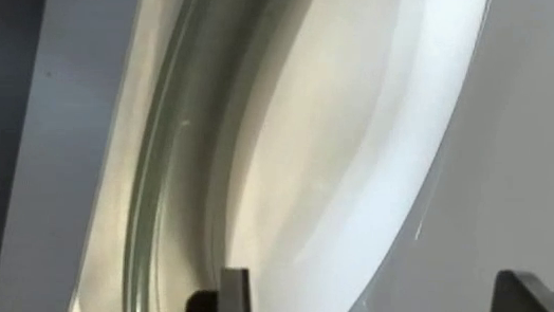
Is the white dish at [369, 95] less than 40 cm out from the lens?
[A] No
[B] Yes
B
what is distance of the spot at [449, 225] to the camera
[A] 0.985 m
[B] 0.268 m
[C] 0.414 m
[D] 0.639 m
C
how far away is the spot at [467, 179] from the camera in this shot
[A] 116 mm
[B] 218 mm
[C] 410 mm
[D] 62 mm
C
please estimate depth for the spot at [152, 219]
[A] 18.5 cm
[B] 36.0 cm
A
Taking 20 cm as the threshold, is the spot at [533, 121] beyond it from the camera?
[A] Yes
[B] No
A
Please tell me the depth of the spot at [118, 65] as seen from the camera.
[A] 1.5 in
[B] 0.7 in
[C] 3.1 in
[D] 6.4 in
D
